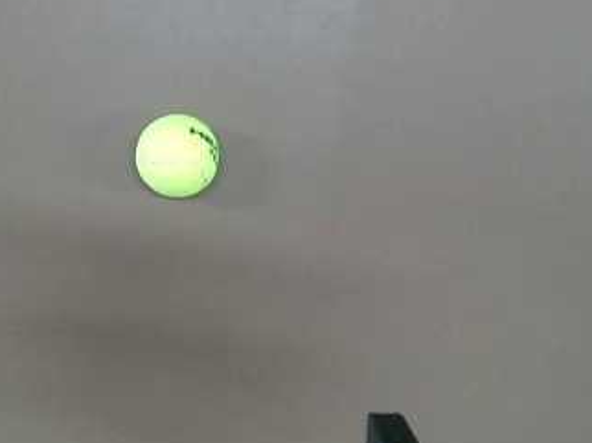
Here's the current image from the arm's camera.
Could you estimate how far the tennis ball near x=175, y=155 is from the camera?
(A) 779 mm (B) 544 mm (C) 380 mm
B
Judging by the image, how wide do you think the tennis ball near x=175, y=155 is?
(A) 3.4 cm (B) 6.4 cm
B
